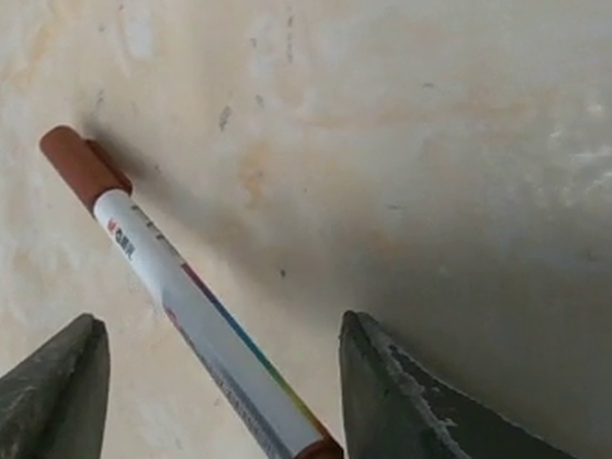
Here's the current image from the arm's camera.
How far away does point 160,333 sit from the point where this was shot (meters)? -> 0.215 m
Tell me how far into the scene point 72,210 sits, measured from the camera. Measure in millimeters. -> 246 mm
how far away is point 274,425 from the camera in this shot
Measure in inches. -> 5.4 in
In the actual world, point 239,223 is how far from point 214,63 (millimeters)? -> 36 mm
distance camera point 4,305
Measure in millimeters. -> 314 mm
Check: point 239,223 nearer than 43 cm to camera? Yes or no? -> yes
